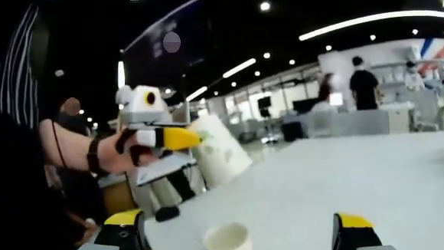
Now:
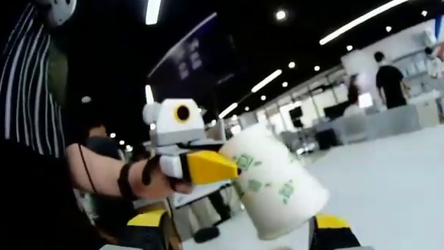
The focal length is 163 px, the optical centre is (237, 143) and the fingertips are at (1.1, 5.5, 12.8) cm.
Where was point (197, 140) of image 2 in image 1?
[160, 121]
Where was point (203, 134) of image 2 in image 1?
[168, 116]
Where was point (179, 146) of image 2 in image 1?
[146, 124]
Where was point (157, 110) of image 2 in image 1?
[129, 94]
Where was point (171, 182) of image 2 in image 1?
[133, 158]
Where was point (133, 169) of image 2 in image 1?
[102, 144]
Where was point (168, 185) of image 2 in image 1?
[131, 162]
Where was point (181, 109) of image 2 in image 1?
[150, 95]
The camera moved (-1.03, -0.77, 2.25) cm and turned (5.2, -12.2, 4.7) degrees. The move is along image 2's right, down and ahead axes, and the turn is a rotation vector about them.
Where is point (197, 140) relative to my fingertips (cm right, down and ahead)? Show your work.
In image 1: (160, 121)
Lens distortion: small
With the camera's turn undone = (160, 121) rotated by (-5.2, 12.2, -4.7) degrees = (199, 142)
Parallax in x = 199 − 197 = 2 px, too small to triangulate
Depth by eye ≈ 24.2 cm
Right of the camera ≈ -6.0 cm
Down from the camera ≈ -0.3 cm
Offset = (right, down, depth) − fingertips = (-6.0, -0.3, 24.2) − (1.1, 5.5, 12.8) = (-7.1, -5.8, 11.4) cm
Is that point where the fingertips would close? no
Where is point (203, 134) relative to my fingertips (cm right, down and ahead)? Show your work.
In image 1: (168, 116)
Lens distortion: small
With the camera's turn undone = (168, 116) rotated by (-5.2, 12.2, -4.7) degrees = (205, 136)
Parallax in x = 205 − 203 = 2 px, too small to triangulate
Depth by eye ≈ 24.9 cm
Right of the camera = (x − centre x) × depth ÷ focal length = (203 − 237) × 24.9 ÷ 163 = -5.2 cm
Down from the camera = (y − centre y) × depth ÷ focal length = (134 − 143) × 24.9 ÷ 163 = -1.4 cm
Offset = (right, down, depth) − fingertips = (-5.2, -1.4, 24.9) − (1.1, 5.5, 12.8) = (-6.3, -6.9, 12.1) cm
Is that point where the fingertips would close? no
